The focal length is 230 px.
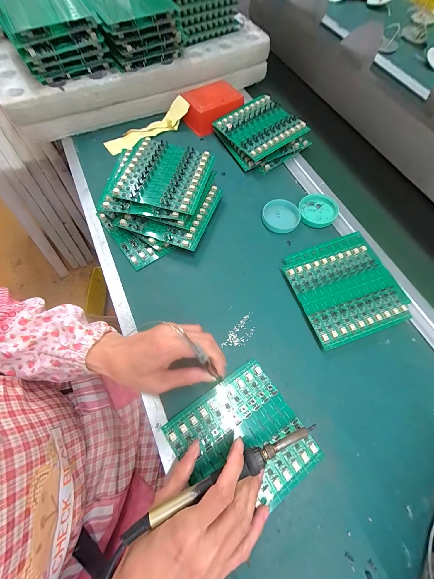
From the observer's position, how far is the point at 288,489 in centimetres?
24.6

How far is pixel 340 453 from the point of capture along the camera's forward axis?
0.260 meters

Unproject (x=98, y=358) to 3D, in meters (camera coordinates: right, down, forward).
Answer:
(-0.129, 0.076, 0.249)

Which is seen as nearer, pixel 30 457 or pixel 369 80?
pixel 30 457

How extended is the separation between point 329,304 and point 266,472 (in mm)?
225

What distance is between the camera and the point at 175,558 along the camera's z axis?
181 millimetres

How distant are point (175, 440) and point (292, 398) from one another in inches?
5.91

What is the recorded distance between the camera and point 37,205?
2.734ft

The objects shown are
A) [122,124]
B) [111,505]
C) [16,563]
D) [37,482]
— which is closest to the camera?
[16,563]

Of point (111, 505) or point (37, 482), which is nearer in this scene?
point (37, 482)

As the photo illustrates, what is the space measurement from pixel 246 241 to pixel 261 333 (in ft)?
0.522

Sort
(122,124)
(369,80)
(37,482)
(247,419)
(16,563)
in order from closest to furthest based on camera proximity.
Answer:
(16,563) < (37,482) < (247,419) < (122,124) < (369,80)

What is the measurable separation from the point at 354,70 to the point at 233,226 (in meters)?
0.525

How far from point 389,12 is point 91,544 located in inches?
62.88

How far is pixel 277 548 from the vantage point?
8.90 inches

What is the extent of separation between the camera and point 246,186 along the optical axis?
0.444 meters

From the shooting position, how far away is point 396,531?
23.3 centimetres

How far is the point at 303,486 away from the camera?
0.812ft

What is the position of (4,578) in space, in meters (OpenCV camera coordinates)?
(-0.150, 0.205, 0.159)

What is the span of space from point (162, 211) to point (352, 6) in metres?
1.187

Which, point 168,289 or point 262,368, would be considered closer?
point 262,368

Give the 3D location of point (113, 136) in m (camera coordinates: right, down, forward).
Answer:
(-0.217, -0.320, 0.487)

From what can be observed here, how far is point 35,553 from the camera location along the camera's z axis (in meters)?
0.187
